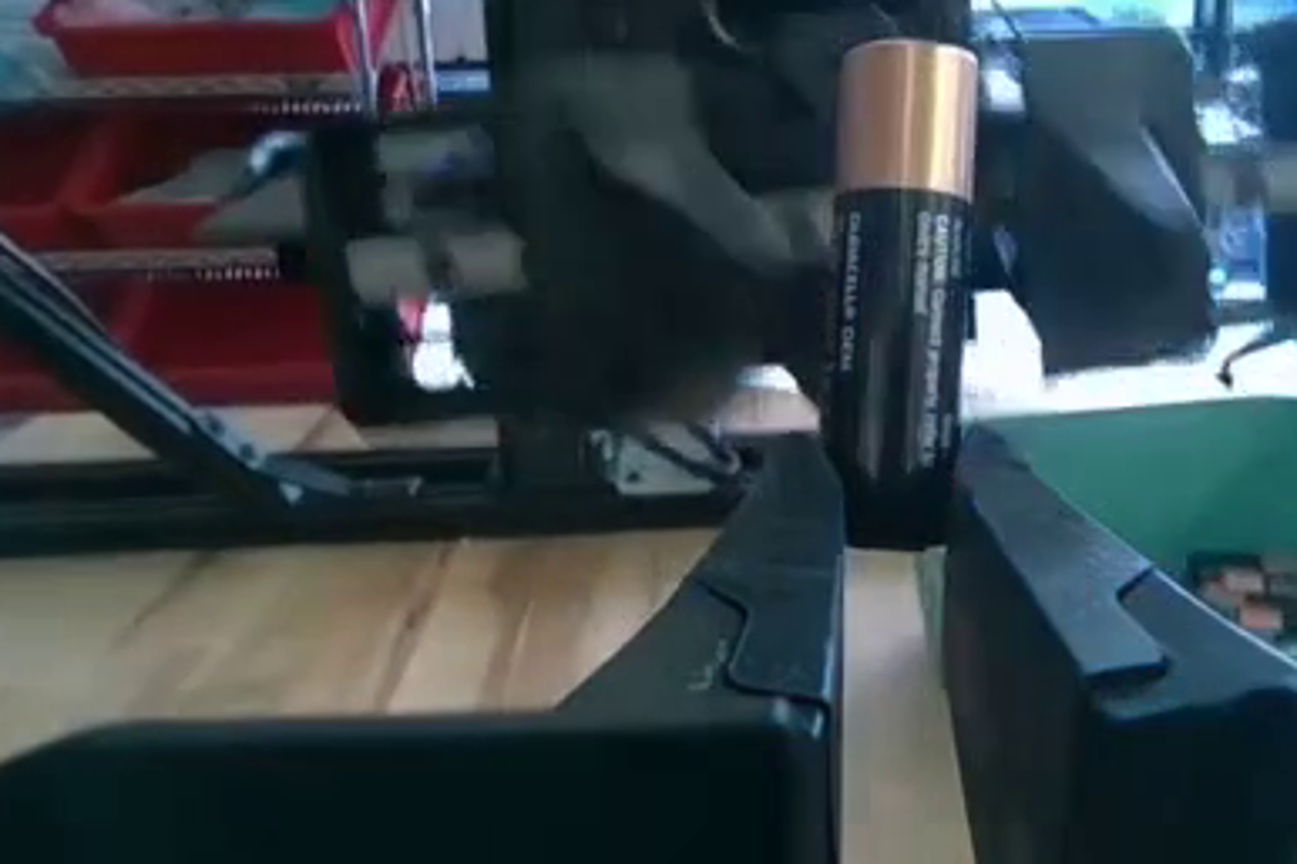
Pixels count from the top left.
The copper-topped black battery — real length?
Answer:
4.8 cm
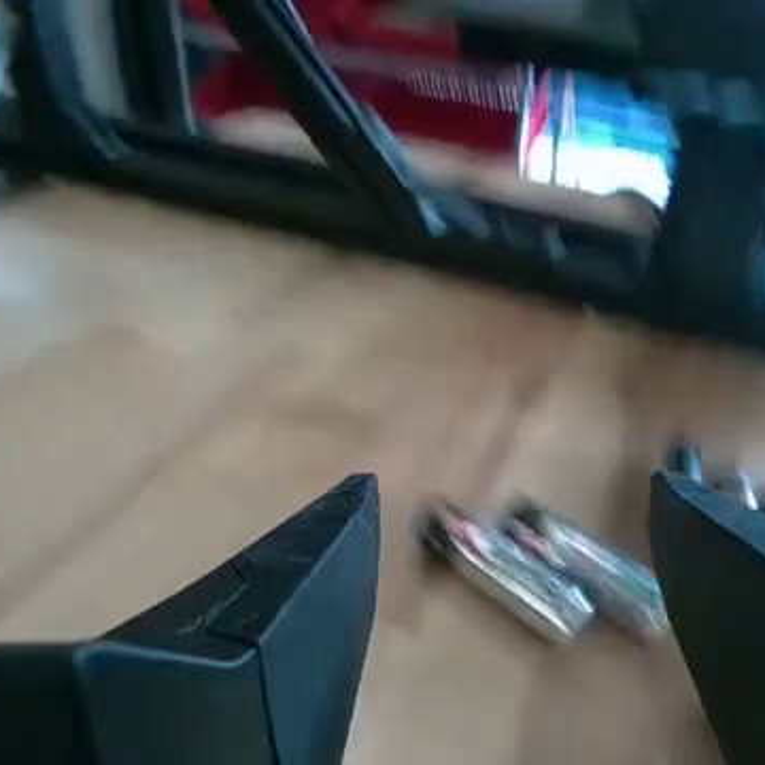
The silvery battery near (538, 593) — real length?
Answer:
5.2 cm
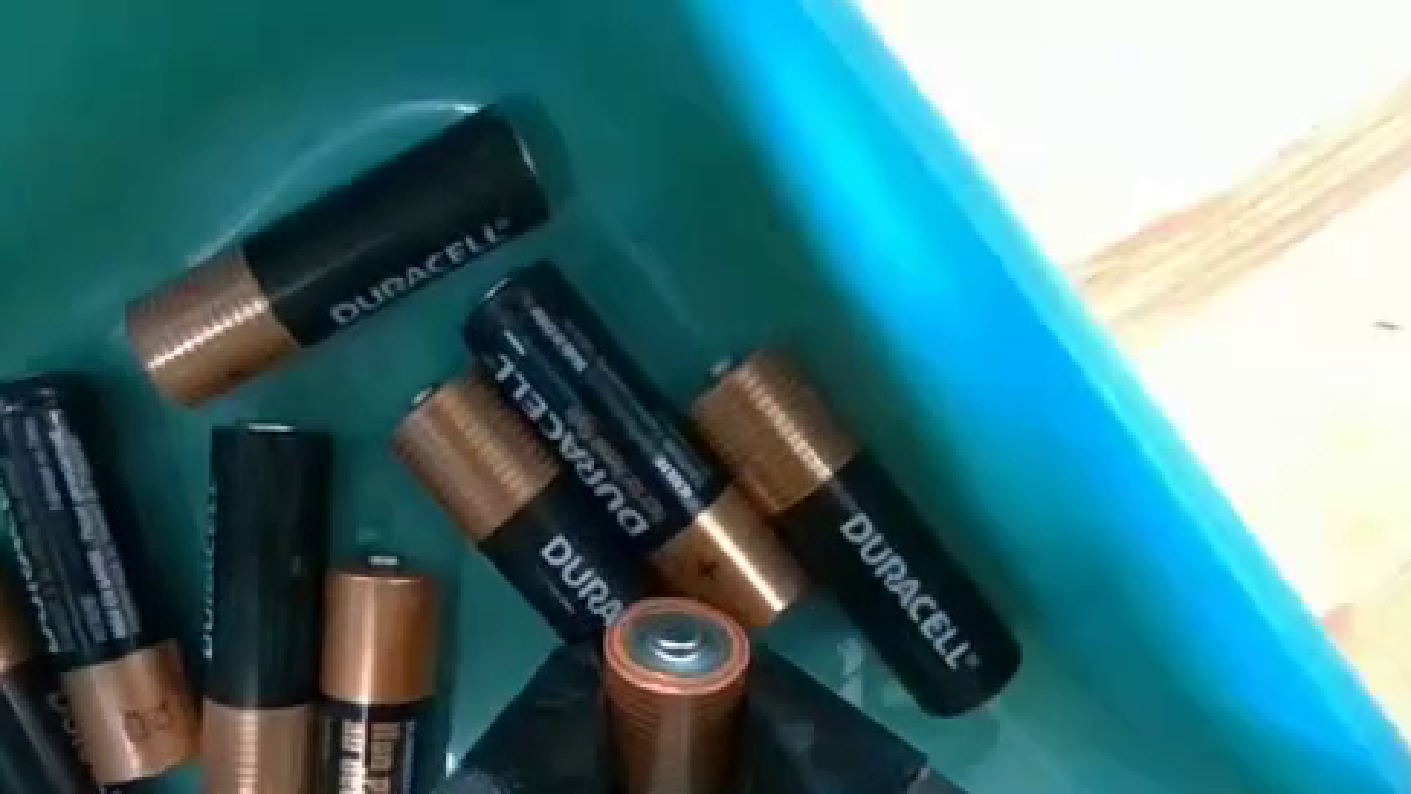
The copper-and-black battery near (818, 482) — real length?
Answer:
4.9 cm
